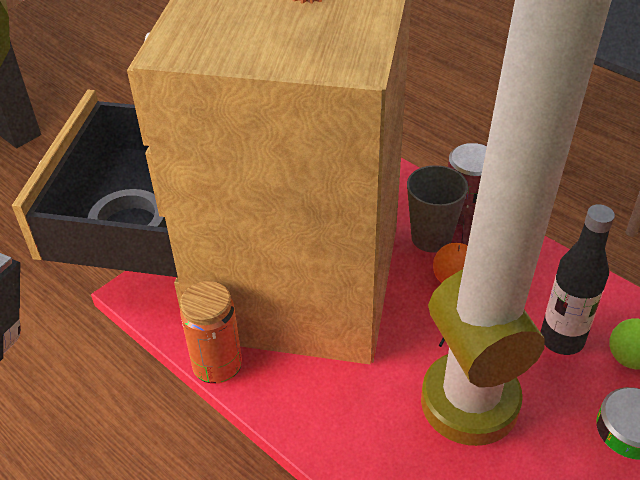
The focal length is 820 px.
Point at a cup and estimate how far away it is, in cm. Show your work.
Pixel: (435, 218)
Endpoints: (409, 208), (461, 208)
Size in pixels = 461 - 409 = 52 px
True size: about 7.3 cm
Distance from the camera = focal length * true size / size in pixels = 820 * 7.3 / 52 = 115.1 cm
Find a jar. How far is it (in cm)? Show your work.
Pixel: (211, 332)
Endpoints: (185, 337), (236, 327)
Size in pixels = sqrt((236 - 185)^2 + (337 - 327)^2) = 52 px
True size: about 6.3 cm
Distance from the camera = focal length * true size / size in pixels = 820 * 6.3 / 52 = 99.3 cm
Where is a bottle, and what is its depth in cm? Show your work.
Pixel: (578, 285)
Endpoints: (557, 271), (604, 287)
Size in pixels = sqrt((604 - 557)^2 + (287 - 271)^2) = 50 px
True size: about 5.9 cm
Distance from the camera = focal length * true size / size in pixels = 820 * 5.9 / 50 = 96.8 cm
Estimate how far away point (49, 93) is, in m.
2.583
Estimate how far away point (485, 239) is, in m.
0.791
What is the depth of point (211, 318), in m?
0.968
